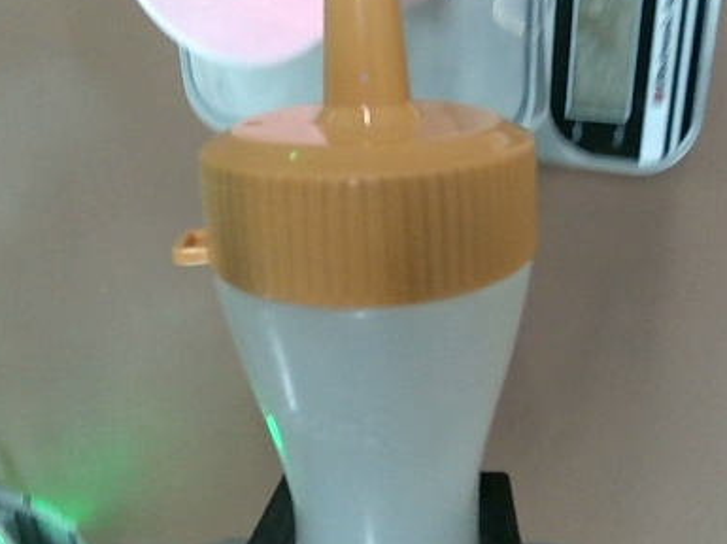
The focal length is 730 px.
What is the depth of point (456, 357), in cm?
9.1
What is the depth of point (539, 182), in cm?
28.8
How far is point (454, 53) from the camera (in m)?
0.245
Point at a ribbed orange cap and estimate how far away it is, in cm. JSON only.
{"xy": [374, 197], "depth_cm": 8.0}
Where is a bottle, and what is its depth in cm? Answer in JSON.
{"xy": [371, 235], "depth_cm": 8.1}
